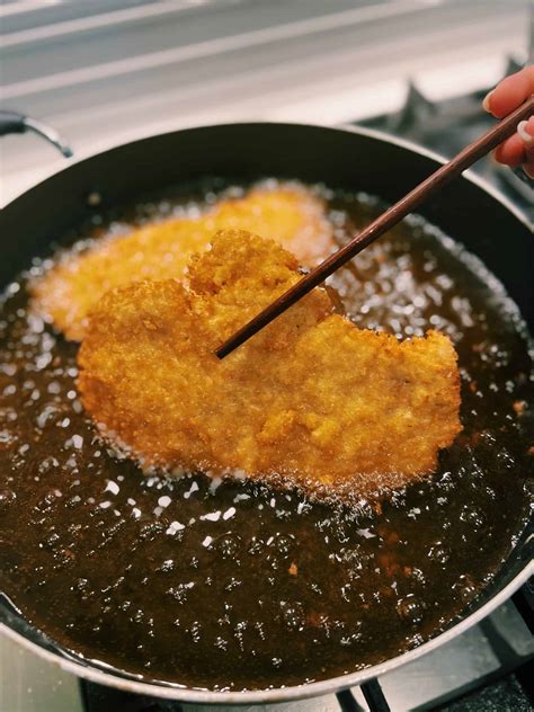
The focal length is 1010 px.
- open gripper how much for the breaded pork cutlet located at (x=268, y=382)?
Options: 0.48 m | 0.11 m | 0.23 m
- 0.11 m
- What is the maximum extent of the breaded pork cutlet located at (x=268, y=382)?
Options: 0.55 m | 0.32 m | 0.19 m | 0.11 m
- 0.19 m
